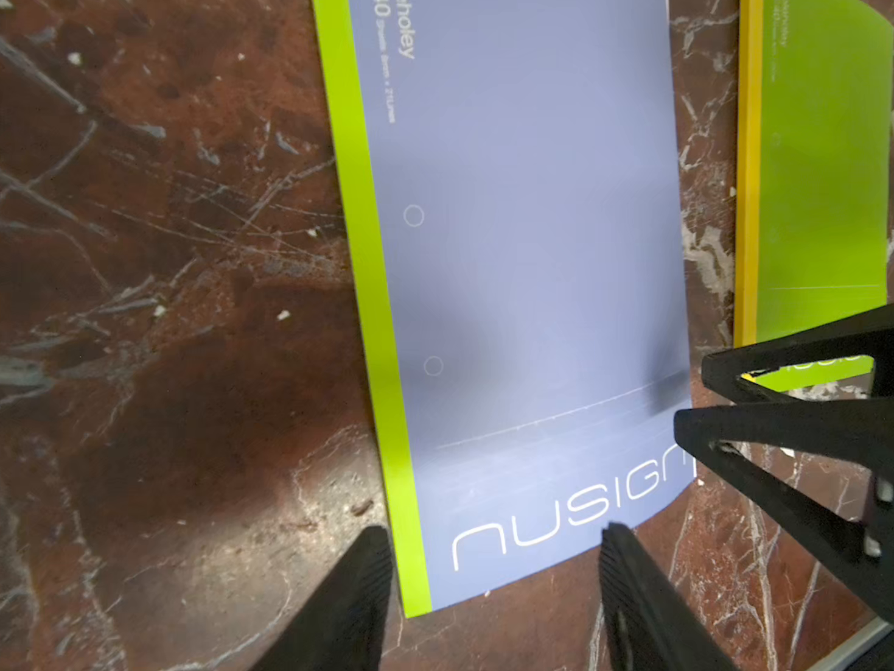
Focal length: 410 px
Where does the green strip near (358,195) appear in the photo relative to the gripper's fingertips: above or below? Above
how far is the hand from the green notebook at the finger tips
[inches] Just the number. 11.6
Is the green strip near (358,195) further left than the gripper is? Yes
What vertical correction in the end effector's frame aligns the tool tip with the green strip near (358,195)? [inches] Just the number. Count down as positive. -2.4
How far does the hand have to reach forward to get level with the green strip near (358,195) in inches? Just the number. 2.9
